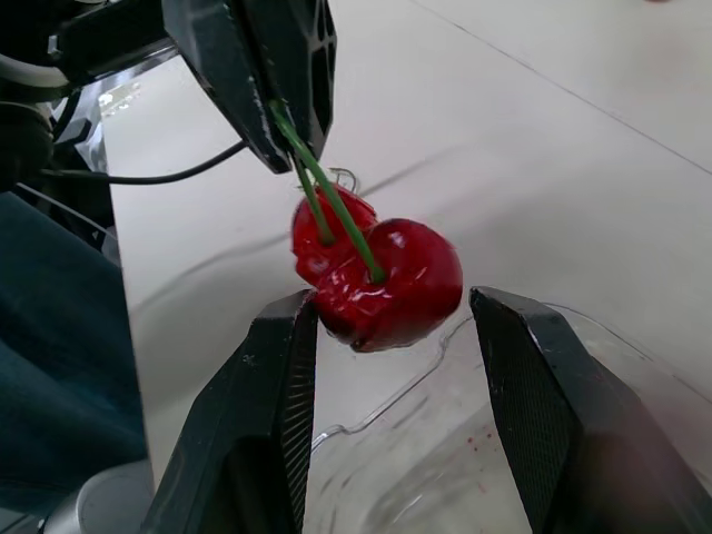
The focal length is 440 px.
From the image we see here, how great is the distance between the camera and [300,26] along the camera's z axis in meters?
0.07

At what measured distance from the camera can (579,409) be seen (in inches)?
2.25

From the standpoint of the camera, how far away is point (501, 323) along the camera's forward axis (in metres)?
0.08

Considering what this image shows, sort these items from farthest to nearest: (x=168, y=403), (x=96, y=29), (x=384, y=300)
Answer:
1. (x=168, y=403)
2. (x=96, y=29)
3. (x=384, y=300)

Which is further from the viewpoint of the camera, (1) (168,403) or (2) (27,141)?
(1) (168,403)

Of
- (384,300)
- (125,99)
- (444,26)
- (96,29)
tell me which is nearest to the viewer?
(384,300)

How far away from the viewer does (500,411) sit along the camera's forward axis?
0.270ft

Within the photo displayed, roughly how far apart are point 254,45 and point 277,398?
0.06 m

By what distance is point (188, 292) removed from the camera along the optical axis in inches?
13.11

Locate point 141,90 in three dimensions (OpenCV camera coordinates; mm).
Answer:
(-275, -231, 559)

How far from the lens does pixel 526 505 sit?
0.07 m

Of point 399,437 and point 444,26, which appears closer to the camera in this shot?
point 399,437

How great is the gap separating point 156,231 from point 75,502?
236 millimetres

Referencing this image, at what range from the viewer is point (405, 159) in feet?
1.14

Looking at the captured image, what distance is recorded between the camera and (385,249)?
0.289ft

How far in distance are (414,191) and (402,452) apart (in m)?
0.18

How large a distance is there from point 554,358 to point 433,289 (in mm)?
28

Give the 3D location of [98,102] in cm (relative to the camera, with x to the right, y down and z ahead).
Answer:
(-34.4, -22.4, 58.0)

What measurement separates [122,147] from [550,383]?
53.2 cm

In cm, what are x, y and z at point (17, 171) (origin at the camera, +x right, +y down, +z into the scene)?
(-17.9, -5.2, 23.0)

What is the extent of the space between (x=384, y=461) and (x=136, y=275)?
0.26m

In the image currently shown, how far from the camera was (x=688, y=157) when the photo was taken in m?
0.28

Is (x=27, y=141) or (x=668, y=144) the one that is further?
(x=668, y=144)
